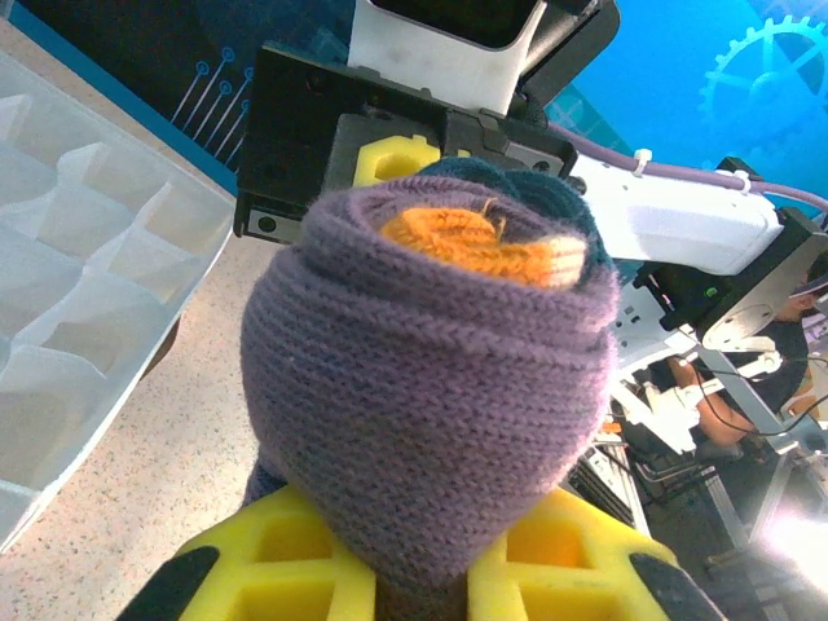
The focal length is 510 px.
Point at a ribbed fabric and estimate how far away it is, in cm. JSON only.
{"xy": [427, 393], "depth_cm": 5.5}
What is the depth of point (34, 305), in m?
0.369
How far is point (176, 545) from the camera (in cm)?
37.9
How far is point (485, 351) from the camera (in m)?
0.053
